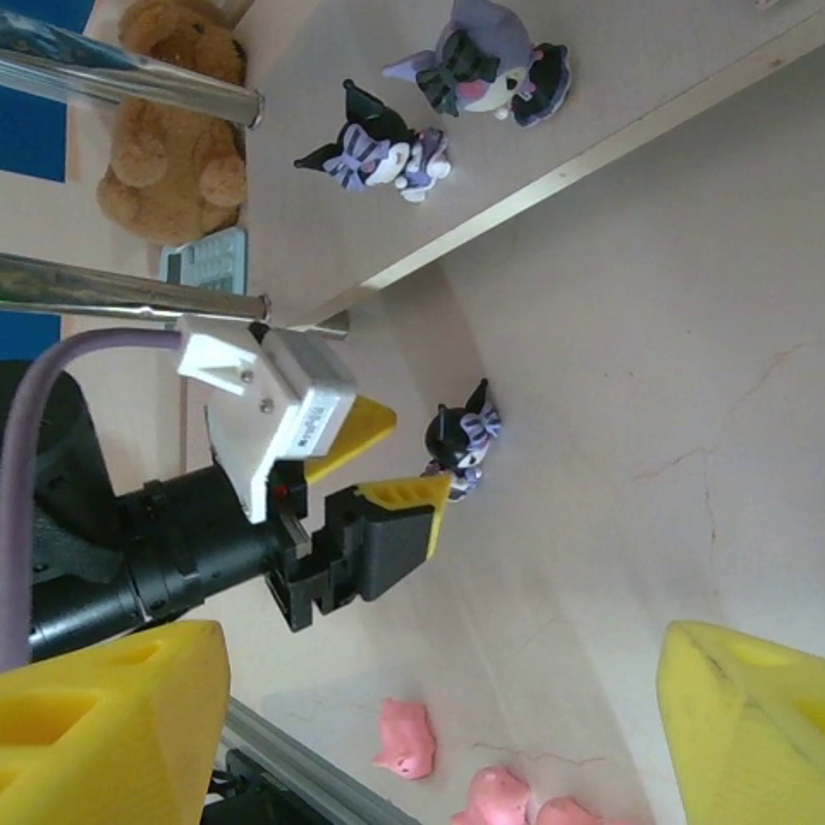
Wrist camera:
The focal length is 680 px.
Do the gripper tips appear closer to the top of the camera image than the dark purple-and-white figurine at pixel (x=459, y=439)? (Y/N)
N
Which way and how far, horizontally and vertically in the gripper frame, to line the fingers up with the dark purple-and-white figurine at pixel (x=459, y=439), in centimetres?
right: 0.9 centimetres, then down: 10.5 centimetres
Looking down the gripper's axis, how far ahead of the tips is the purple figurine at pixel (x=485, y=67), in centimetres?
19.2 centimetres
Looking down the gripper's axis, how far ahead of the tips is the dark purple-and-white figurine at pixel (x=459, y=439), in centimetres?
25.1 centimetres
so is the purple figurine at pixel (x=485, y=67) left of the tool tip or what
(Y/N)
N
